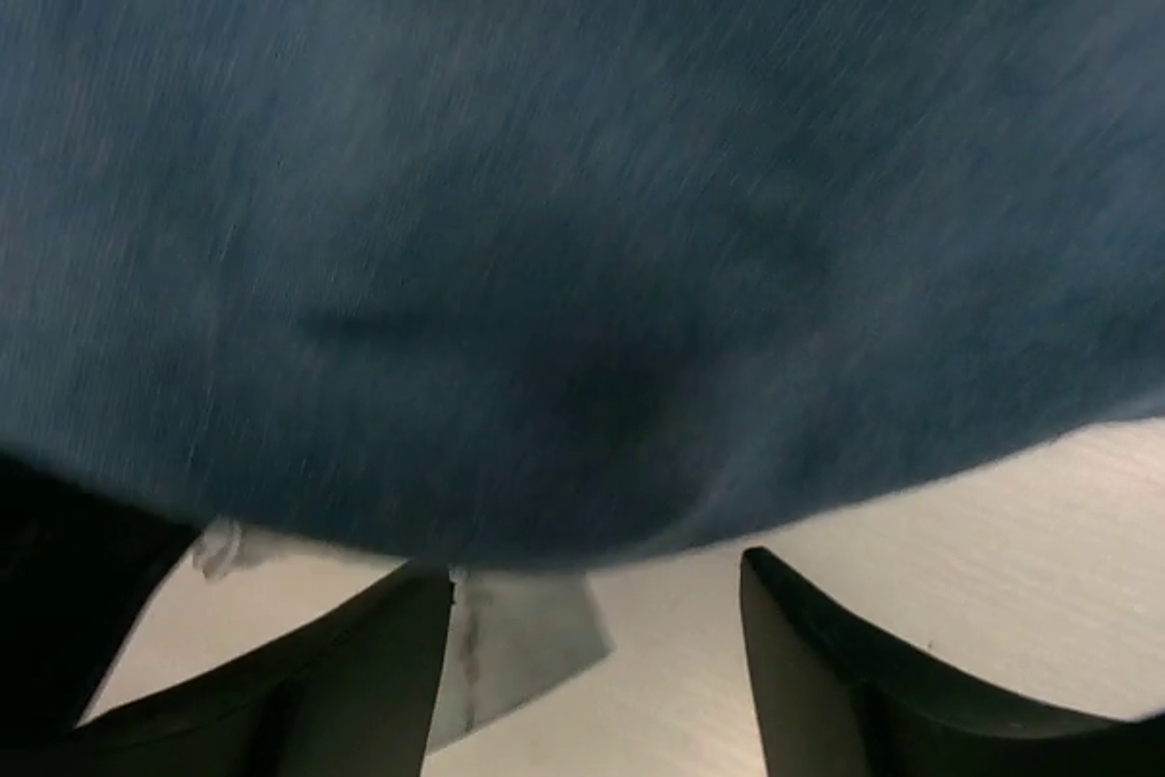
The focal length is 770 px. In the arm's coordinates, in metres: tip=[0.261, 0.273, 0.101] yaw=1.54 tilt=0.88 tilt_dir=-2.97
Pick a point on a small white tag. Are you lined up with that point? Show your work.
Small white tag: at (521, 646)
Going straight down, the gripper lands at: (665, 526)
Offset right in the image ~ -0.044 m
Offset up in the image ~ -0.037 m
Image right, in the arm's axes = (cos(yaw), sin(yaw)) = (cos(1.54), sin(1.54)) = (0.031, 1.000)
Image up, in the arm's axes = (-sin(yaw), cos(yaw)) = (-1.000, 0.031)
Move = offset right * image right + offset up * image up = -0.044 * (0.031, 1.000) + (-0.037) * (-1.000, 0.031) = (0.036, -0.045) m
New position = tip + move = (0.261, 0.273) + (0.036, -0.045) = (0.297, 0.228) m
Distance to move = sqrt(0.036**2 + (-0.045)**2) = 0.058 m
Lined up (within 0.02 m)? 0.058 >= 0.02, so no
